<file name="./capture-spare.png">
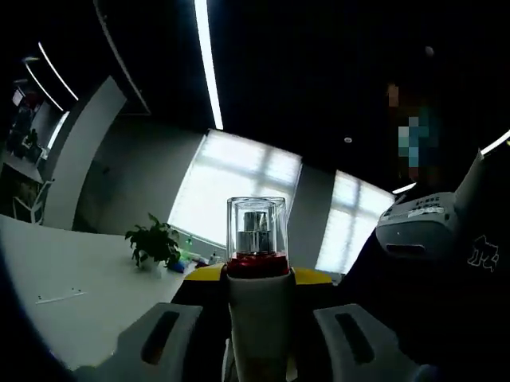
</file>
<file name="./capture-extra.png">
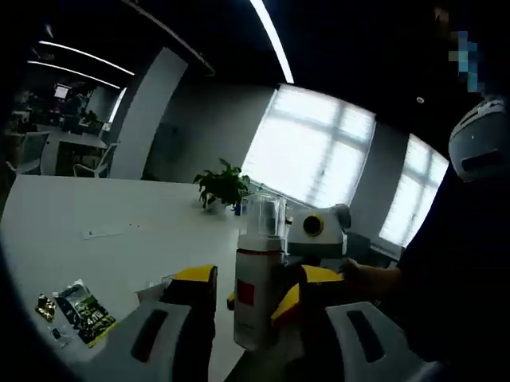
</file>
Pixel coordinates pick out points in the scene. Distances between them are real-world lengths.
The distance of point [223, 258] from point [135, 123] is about 2.8 m.
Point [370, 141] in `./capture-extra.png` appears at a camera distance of 2.1 m.
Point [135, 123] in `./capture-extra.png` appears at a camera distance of 2.1 m.
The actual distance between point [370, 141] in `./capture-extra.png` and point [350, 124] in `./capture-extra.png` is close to 0.4 m.
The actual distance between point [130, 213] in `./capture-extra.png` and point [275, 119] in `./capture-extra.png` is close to 2.5 m.
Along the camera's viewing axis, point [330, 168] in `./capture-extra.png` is 2.3 m out.
